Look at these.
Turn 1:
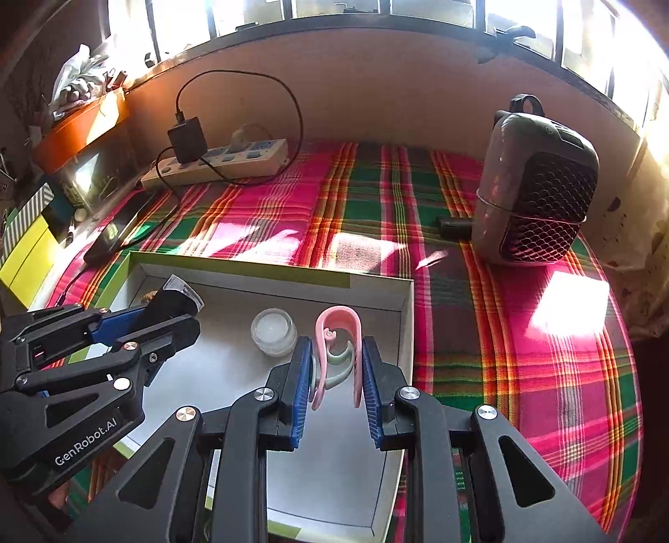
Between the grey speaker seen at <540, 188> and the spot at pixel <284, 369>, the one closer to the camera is the spot at pixel <284, 369>.
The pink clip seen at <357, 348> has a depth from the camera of 0.11 m.
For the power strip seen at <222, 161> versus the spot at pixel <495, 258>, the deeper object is the power strip seen at <222, 161>.
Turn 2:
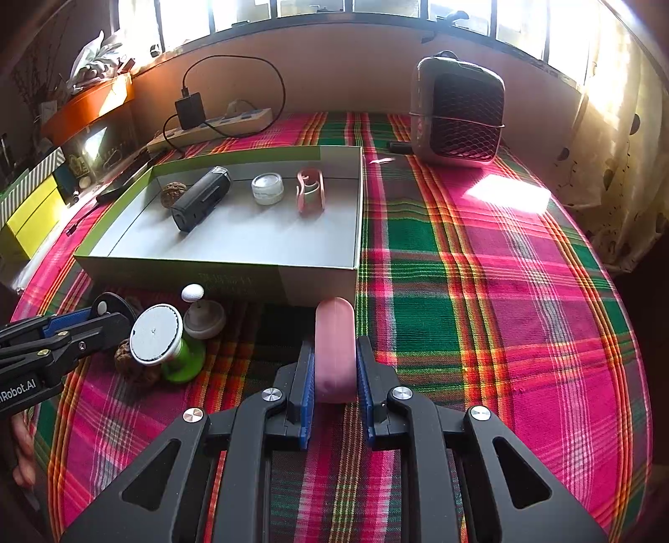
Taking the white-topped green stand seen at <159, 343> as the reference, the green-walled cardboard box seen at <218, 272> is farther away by 0.03 m.
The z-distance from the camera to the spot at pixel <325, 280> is 0.12 m.
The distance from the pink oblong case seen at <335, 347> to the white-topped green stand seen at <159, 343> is 0.08 m.
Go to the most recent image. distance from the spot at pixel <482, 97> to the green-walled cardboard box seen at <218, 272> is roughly 0.30 m
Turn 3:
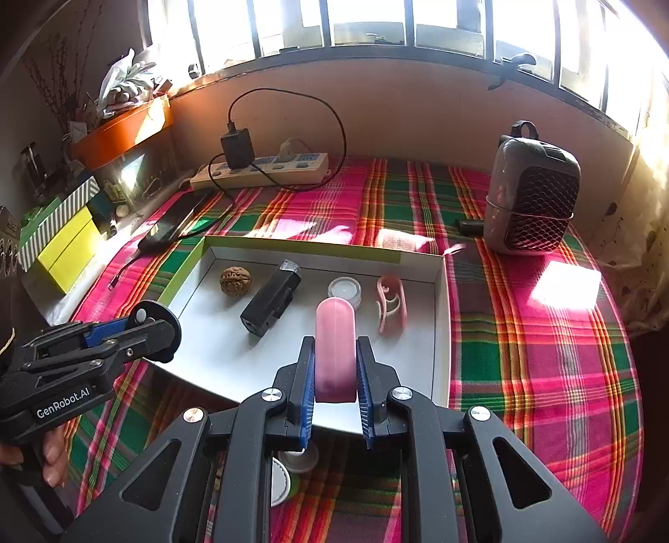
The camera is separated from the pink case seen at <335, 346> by 0.11 m.
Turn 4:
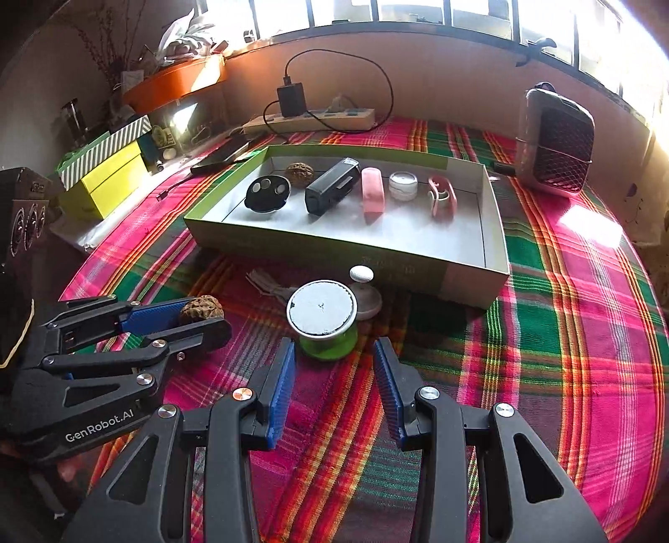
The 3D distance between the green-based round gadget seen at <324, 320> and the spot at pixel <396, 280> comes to 0.06 m.
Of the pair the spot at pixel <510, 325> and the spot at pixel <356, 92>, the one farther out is the spot at pixel <356, 92>.
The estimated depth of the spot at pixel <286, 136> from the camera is 0.40 m.
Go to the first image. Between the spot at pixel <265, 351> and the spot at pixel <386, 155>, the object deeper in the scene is the spot at pixel <386, 155>.
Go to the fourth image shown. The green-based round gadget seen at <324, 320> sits 0.12 m from the camera.
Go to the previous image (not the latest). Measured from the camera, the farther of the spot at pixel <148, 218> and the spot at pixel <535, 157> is the spot at pixel <148, 218>.
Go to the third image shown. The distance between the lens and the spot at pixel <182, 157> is 0.50 m.
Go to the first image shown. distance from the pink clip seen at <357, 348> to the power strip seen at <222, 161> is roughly 0.32 m
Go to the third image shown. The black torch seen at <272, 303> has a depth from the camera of 0.20 m.
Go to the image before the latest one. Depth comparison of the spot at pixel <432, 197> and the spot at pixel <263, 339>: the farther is the spot at pixel <432, 197>.
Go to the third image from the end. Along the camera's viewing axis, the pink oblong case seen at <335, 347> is 0.11 m out.
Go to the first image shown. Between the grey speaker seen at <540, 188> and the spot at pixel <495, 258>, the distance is 0.07 m.
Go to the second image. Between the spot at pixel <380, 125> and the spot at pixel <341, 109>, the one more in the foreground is the spot at pixel <380, 125>.
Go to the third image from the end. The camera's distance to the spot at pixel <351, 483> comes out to 0.09 m.
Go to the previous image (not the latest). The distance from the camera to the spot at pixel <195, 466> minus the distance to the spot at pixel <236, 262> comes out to -0.22 m.
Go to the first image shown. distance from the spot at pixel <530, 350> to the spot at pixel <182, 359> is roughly 0.26 m
